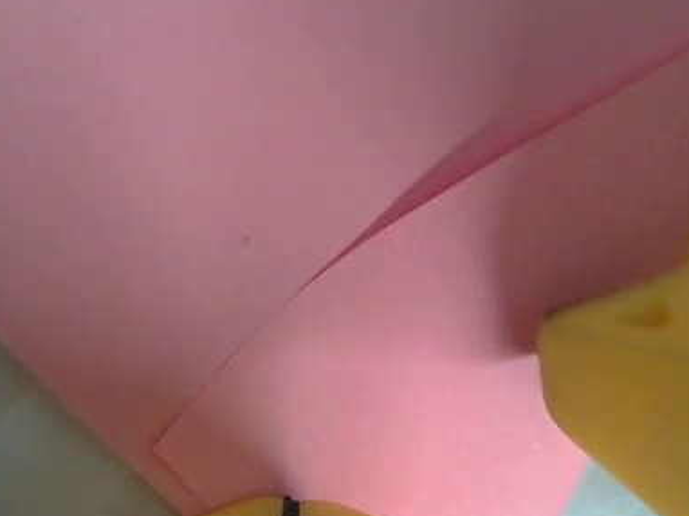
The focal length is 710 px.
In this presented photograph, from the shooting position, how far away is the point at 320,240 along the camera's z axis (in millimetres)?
84

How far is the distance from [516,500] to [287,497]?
46 mm

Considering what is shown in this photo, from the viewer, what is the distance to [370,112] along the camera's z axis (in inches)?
3.28

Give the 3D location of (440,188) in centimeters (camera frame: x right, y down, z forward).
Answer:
(1.2, -0.9, 9.1)

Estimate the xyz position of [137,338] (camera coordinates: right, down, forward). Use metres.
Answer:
(-0.022, 0.008, 0.073)

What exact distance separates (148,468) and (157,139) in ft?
0.121

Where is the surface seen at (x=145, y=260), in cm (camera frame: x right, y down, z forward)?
(-2.1, 0.0, 7.2)

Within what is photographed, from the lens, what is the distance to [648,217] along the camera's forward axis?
10.2cm

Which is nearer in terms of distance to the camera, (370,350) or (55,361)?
(55,361)

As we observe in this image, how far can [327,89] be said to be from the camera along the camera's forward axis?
0.079m

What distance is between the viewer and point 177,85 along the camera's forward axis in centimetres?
6.9

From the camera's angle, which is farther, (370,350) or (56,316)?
(370,350)

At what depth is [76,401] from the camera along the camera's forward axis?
71 millimetres

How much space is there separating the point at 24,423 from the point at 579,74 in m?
0.083

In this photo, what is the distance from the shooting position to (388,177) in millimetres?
87

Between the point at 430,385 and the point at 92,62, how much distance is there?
0.060 metres

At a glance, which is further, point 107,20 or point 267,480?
point 267,480

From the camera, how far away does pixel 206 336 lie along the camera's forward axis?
78mm

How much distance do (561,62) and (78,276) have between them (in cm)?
6.9

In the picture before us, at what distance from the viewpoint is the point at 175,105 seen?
69 mm

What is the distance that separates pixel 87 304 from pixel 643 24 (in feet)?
0.285
